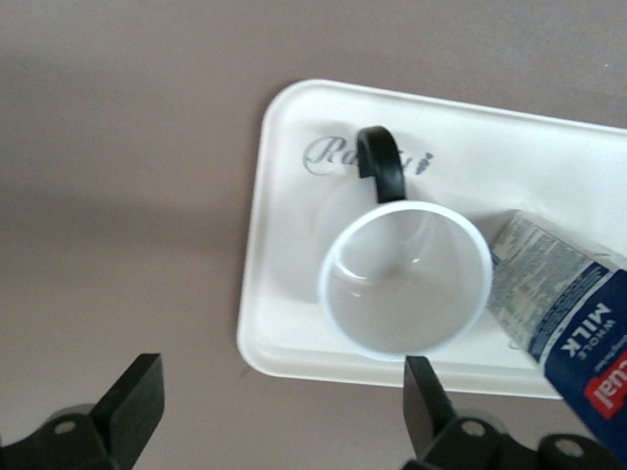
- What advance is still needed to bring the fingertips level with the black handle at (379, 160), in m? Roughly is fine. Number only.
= 0.08
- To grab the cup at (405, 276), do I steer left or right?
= right
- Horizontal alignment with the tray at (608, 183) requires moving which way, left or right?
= right
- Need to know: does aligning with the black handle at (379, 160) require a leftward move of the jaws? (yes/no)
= no
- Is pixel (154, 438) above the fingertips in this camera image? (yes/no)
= no
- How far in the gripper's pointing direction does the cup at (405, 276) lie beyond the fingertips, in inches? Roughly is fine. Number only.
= 6
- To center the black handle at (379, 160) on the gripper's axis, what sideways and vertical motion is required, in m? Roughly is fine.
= right 0.05, up 0.08
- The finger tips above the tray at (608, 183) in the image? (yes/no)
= no
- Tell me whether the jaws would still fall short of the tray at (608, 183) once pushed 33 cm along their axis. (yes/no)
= no
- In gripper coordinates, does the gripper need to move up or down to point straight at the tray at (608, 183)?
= up
